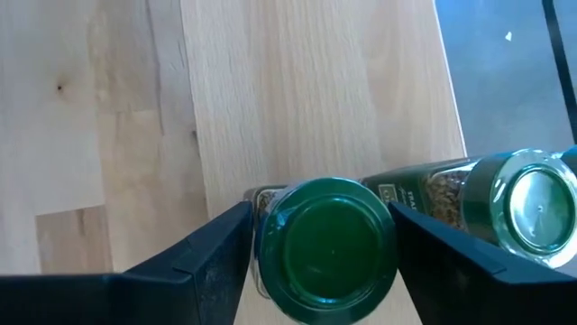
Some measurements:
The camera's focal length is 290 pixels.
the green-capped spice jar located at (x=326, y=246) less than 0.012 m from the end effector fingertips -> No
